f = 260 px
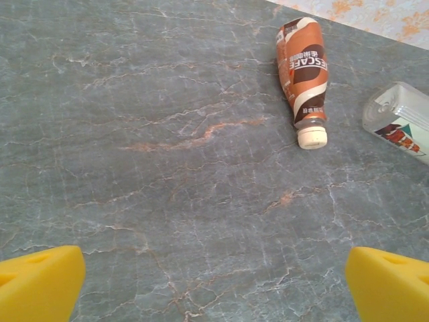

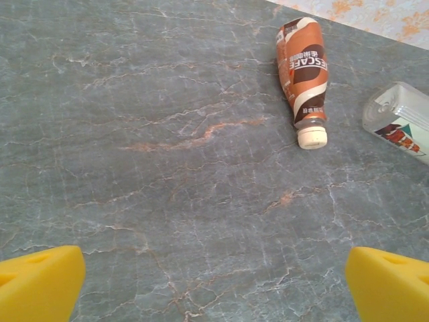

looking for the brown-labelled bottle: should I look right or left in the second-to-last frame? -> Right.
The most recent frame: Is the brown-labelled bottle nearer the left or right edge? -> Right.
